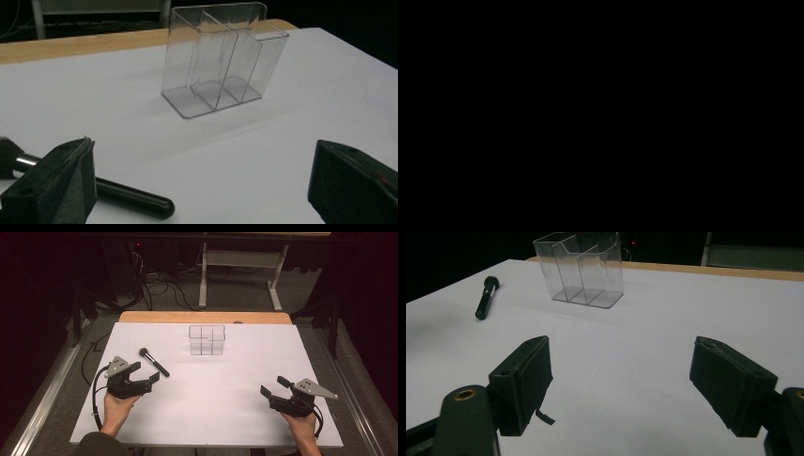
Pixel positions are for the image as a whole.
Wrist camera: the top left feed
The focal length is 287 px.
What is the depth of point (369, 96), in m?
0.43
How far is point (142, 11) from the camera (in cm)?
168.4
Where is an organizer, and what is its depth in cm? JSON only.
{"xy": [220, 59], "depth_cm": 28.6}
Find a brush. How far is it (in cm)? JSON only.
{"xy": [129, 197], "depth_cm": 22.1}
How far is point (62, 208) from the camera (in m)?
0.07
